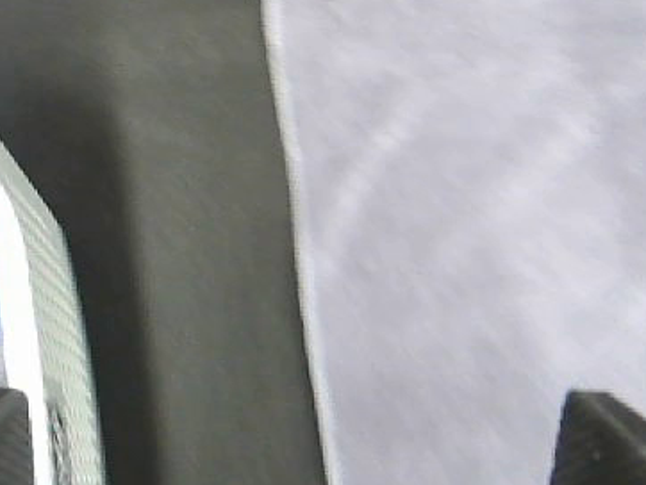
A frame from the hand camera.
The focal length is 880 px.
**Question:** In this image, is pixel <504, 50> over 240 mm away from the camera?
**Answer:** yep

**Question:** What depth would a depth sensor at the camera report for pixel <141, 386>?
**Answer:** Close to 471 mm.

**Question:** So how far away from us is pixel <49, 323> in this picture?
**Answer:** Somewhere near 363 mm.

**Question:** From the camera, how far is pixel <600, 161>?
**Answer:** Roughly 504 mm from the viewpoint.

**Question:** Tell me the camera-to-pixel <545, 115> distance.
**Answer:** Roughly 512 mm.

